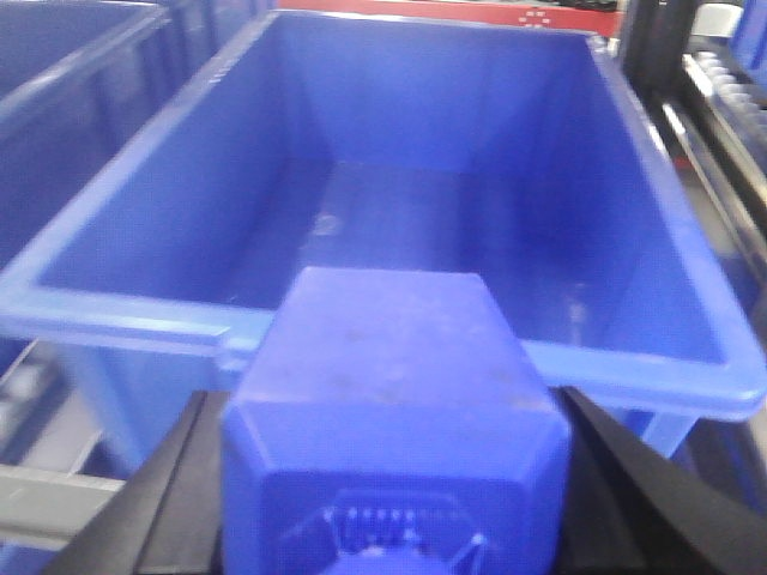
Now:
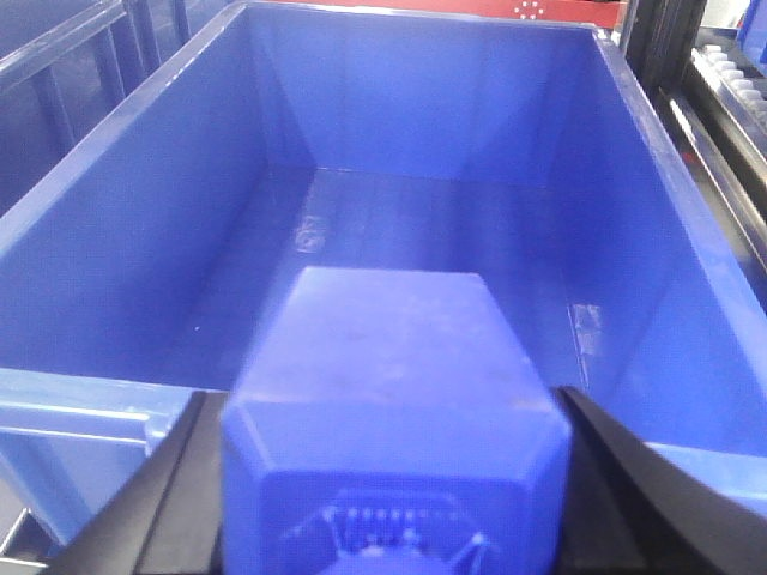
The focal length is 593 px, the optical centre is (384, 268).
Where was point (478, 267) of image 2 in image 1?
[483, 250]
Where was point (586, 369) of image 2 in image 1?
[575, 336]
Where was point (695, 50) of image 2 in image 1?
[689, 56]
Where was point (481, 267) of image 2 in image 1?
[485, 250]
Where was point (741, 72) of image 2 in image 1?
[732, 77]
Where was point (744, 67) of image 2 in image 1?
[736, 73]
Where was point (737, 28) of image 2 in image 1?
[730, 36]
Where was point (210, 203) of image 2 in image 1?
[243, 188]
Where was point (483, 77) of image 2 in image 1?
[488, 79]
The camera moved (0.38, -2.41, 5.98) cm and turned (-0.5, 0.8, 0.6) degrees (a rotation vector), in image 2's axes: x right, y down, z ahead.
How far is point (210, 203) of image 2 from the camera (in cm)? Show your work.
Same point in image 1: (243, 188)
Lens distortion: small
Corrected for the turn = (243, 188) rotated by (0.5, -0.8, -0.6) degrees = (233, 184)
Shift in x = 233 - 210 = 23 px
Pixels from centre = 233 - 384 = -151 px
Depth = (focal length × move right - pixels from centre × move ahead) / shift = (593 × 0.38 - (-151) × 5.98) / 23 = (225.34 - (-902.98)) / 23 = 1128.32 / 23 = 49.1 cm
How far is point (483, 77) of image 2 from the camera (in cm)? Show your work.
Same point in image 1: (488, 79)
Lens distortion: small
Corrected for the turn = (488, 79) rotated by (0.5, -0.8, -0.6) degrees = (478, 73)
Shift in x = 478 - 483 = -5 px, too small to triangulate
Depth ≈ 58.5 cm
